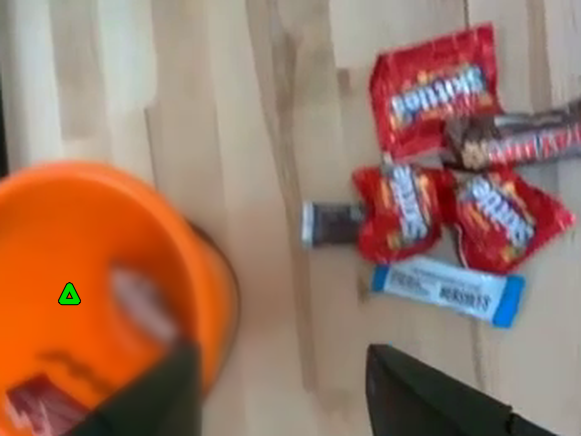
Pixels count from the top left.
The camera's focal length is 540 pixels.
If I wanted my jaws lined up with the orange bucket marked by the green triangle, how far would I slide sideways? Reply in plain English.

130 millimeters to the left to line up with the orange bucket marked by the green triangle.

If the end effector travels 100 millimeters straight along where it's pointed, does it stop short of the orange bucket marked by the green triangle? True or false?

True

